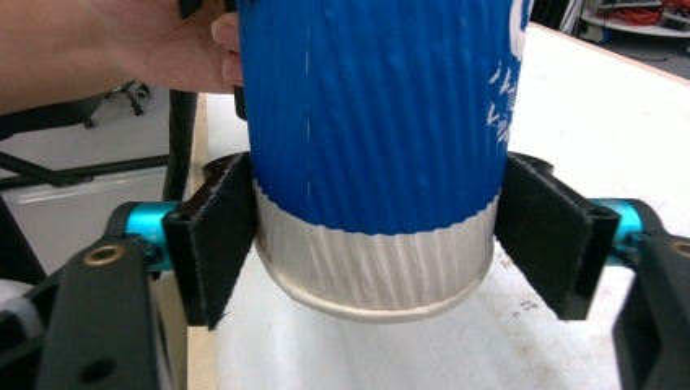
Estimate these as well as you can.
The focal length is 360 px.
spatial distance the cup at (375, 147) to the point at (448, 173) = 0.7 inches
the point at (88, 135) distance from the point at (362, 238) = 78.2 inches
spatial distance the point at (109, 281) to the point at (557, 103) = 16.4 inches
the cup at (375, 147) z-depth = 2.9 inches
the point at (254, 59) camera distance = 3.0 inches
the point at (448, 173) depth = 3.1 inches
sensor-to-point at (88, 135) distance = 64.5 inches
depth reading for the point at (557, 103) = 14.4 inches
